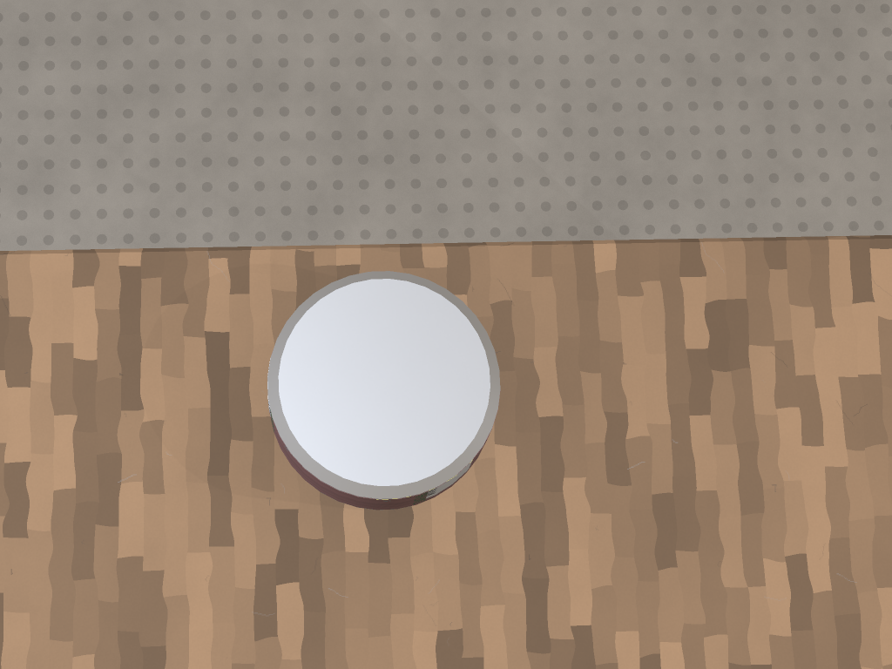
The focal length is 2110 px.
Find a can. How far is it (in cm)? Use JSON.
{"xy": [382, 389], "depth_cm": 76.3}
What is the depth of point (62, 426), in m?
0.788
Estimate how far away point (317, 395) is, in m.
0.761
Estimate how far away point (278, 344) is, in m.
0.767
